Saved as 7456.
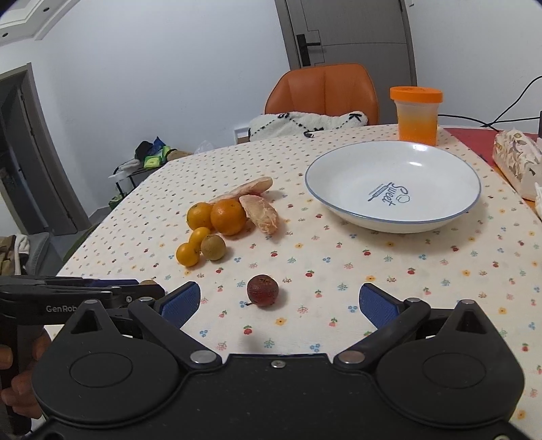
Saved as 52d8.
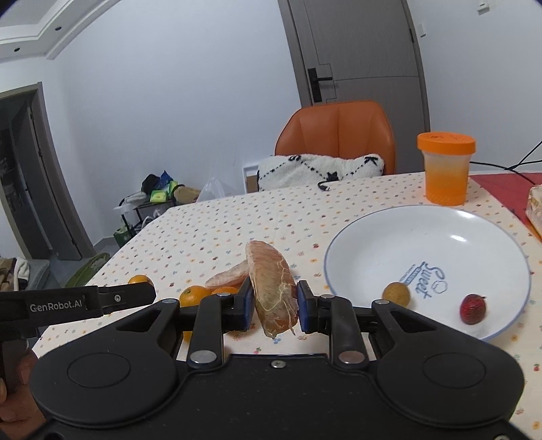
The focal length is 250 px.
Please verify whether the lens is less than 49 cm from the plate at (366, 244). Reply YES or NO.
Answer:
YES
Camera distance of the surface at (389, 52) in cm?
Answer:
Looks like 124.7 cm.
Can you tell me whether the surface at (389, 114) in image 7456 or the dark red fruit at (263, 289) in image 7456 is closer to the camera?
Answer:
The dark red fruit at (263, 289) in image 7456 is the nearer one.
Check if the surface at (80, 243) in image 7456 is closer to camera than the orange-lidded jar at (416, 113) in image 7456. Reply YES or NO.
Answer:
NO
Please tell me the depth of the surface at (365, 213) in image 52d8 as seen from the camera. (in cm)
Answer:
The surface at (365, 213) in image 52d8 sits about 36.9 cm away.
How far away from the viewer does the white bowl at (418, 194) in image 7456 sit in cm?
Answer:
The white bowl at (418, 194) in image 7456 sits about 26.5 cm away.
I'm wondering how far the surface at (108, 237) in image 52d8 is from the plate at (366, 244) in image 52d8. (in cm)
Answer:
Around 282.5 cm, point to point.
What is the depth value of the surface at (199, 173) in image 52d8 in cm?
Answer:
183.4 cm from the camera.
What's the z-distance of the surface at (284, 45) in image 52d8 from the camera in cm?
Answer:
Estimated at 134.1 cm.
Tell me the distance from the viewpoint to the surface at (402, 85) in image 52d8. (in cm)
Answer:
It's 133.9 cm away.
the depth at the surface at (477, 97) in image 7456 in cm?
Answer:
The surface at (477, 97) in image 7456 sits about 76.9 cm away.
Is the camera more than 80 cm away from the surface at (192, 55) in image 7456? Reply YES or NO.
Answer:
YES
